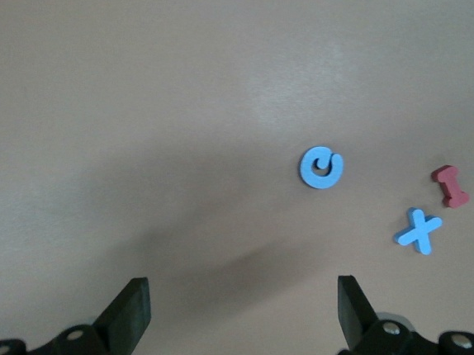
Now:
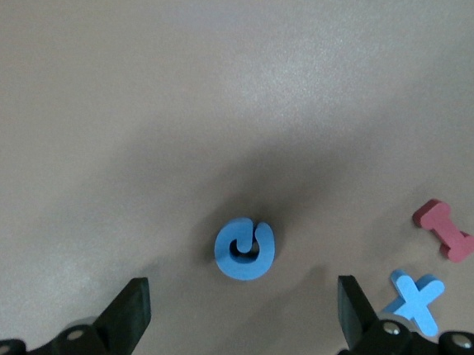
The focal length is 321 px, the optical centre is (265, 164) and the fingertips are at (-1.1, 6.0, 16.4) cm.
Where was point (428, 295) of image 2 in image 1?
[430, 226]
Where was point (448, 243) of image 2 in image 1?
[451, 194]
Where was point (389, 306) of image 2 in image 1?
[402, 231]
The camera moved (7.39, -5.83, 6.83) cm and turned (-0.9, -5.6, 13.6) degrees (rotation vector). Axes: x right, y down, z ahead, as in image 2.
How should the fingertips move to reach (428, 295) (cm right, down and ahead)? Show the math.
In image 1: (430, 226)
Lens distortion: small
Without the rotation = (430, 226) rotated by (0.9, 5.6, -13.6) degrees = (481, 178)
Shift in y = 178 - 295 = -117 px
Pixels from centre = 178 - 164 = 14 px
Depth = (focal length · move down - pixels from centre · move ahead) / shift = (321 · (-5.83) - 14 · 6.83) / (-117) = (-1871.43 - 95.62) / (-117) = -1967.05 / (-117) = 16.8 cm
Right of the camera ≈ 8.7 cm
Down from the camera ≈ 7.0 cm
Offset = (right, down, depth) - fingertips = (8.7, 7.0, 16.8) - (-1.1, 6.0, 16.4) = (9.8, 1.0, 0.4) cm
If I closed now, would that point be between the fingertips? no
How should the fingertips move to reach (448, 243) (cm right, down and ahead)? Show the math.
In image 1: (451, 194)
Lens distortion: small
Without the rotation = (451, 194) rotated by (0.9, 5.6, -13.6) degrees = (497, 139)
Shift in y = 139 - 243 = -104 px
Pixels from centre = 139 - 164 = -25 px
Depth = (focal length · move down - pixels from centre · move ahead) / shift = (321 · (-5.83) - (-25) · 6.83) / (-104) = (-1871.43 - (-170.75)) / (-104) = -1700.68 / (-104) = 16.4 cm
Right of the camera = (x - centre x) · depth / focal length = (448 - 265) · 16.4 / 321 = 9.3 cm
Down from the camera = (y - centre y) · depth / focal length = (243 - 164) · 16.4 / 321 = 4.0 cm
Offset = (right, down, depth) - fingertips = (9.3, 4.0, 16.4) - (-1.1, 6.0, 16.4) = (10.4, -2.0, 0.0) cm
If I closed now, would that point be between the fingertips? no
